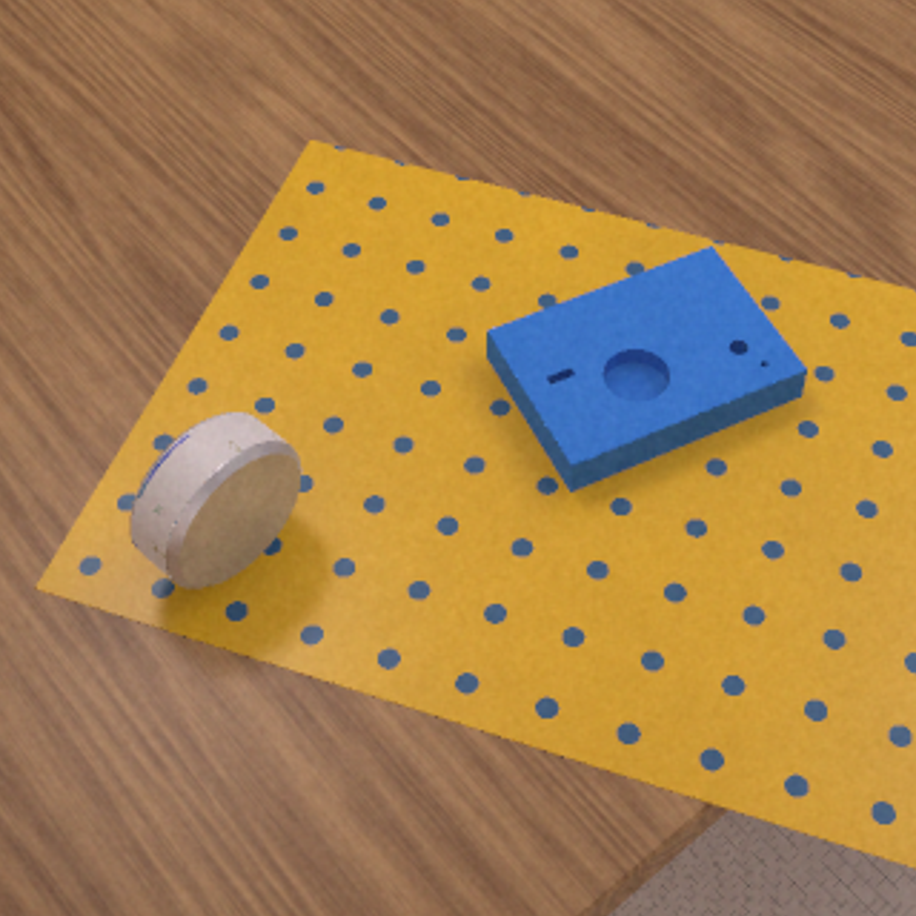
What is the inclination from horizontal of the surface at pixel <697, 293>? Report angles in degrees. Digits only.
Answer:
0
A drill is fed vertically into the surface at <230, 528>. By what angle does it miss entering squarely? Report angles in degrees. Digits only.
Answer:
90
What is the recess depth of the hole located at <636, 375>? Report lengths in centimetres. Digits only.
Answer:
1.1
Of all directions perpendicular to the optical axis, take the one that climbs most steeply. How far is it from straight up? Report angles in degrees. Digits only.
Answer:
54
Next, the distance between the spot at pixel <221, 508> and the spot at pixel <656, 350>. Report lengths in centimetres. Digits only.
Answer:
25.2
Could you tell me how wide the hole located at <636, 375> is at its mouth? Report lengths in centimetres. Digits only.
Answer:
3.6
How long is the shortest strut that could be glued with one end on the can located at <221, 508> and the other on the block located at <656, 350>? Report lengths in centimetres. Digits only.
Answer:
12.7
